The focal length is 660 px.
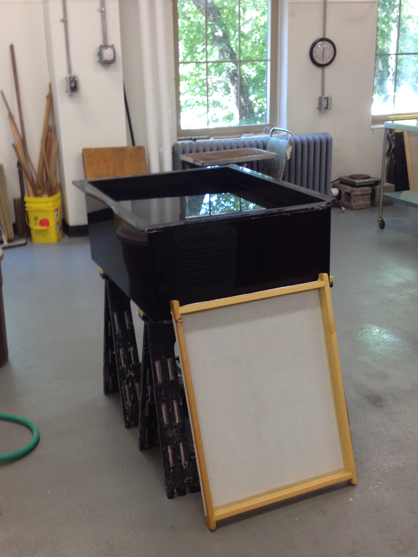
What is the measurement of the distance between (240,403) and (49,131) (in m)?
4.11

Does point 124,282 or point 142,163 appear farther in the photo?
point 142,163

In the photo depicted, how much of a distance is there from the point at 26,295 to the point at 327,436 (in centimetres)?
266

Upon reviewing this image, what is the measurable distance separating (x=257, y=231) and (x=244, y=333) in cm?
35

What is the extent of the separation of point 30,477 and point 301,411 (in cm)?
106

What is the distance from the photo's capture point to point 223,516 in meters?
2.17

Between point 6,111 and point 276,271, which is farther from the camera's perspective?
point 6,111

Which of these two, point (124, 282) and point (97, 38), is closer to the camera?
point (124, 282)

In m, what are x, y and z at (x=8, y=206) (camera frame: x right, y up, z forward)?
(-1.71, 0.62, 5.66)

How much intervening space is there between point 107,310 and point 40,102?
3374mm

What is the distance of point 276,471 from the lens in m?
2.29

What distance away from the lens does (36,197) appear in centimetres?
556

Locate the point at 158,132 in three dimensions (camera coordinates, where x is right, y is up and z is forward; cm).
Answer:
(-45, 129, 585)

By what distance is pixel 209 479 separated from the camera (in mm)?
2196

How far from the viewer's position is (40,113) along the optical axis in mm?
5687

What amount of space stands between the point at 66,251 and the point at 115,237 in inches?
121

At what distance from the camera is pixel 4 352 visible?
11.2 ft

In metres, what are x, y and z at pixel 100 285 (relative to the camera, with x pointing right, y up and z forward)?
(-0.74, -0.05, 4.52)

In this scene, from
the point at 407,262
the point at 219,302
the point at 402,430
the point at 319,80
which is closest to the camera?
the point at 219,302

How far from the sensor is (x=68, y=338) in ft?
12.1

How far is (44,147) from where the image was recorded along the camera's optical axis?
569 cm

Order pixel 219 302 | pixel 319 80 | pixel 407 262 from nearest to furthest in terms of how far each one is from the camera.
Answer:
pixel 219 302, pixel 407 262, pixel 319 80

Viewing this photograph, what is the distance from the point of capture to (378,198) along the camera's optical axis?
6663mm
